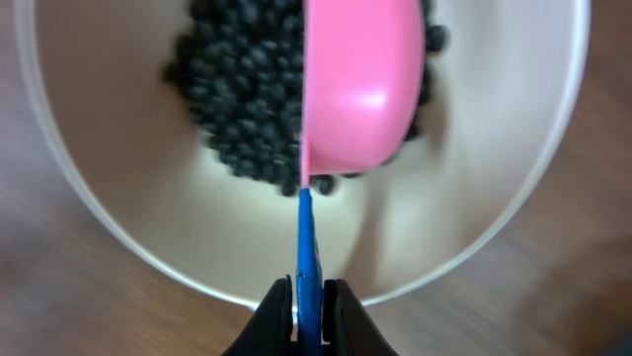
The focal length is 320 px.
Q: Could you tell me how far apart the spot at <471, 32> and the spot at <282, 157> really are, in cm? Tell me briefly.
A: The distance separating the spot at <471, 32> and the spot at <282, 157> is roughly 9.6 centimetres.
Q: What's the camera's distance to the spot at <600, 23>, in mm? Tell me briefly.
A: Looking through the camera, the spot at <600, 23> is about 175 millimetres away.
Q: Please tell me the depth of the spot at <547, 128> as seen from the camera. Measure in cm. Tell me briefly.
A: From where the picture was taken, the spot at <547, 128> is about 9.5 centimetres away.
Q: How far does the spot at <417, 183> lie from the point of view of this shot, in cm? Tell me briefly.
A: The estimated depth of the spot at <417, 183> from the camera is 14.8 centimetres.
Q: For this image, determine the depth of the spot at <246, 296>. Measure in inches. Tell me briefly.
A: The distance between the lens and the spot at <246, 296> is 4.7 inches.
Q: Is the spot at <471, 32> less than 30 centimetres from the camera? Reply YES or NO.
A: YES.
